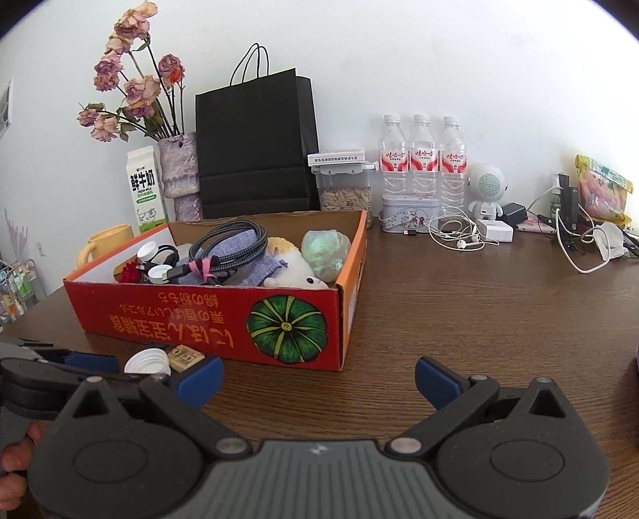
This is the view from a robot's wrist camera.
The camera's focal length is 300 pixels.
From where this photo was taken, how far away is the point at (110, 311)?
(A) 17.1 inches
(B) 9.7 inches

(B) 9.7 inches

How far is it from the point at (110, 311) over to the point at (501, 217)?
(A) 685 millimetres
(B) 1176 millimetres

(A) 685 millimetres

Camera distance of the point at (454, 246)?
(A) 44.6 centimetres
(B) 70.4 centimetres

(A) 44.6 centimetres

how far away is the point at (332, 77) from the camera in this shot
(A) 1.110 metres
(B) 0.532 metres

(B) 0.532 metres

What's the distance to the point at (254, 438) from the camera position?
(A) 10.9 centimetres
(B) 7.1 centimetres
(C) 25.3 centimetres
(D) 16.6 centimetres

(D) 16.6 centimetres

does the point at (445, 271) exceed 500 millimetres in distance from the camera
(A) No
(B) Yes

(A) No

